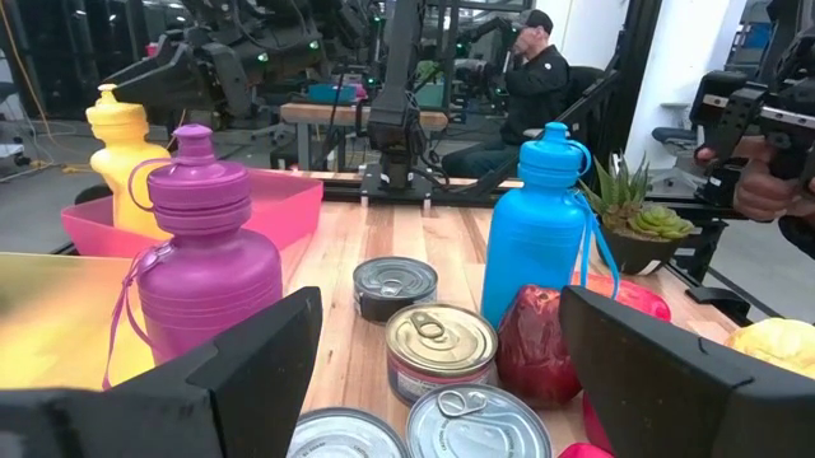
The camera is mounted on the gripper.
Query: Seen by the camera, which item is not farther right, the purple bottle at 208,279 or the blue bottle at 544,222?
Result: The purple bottle.
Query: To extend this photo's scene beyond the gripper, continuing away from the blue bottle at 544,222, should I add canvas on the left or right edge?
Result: Left.
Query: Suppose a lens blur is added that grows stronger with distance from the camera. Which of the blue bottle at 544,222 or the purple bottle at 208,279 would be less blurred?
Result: The purple bottle.
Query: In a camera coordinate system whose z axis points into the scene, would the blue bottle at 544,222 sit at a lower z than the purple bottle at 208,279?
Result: No.
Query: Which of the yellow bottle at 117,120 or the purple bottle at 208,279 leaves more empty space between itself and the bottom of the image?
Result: The yellow bottle.
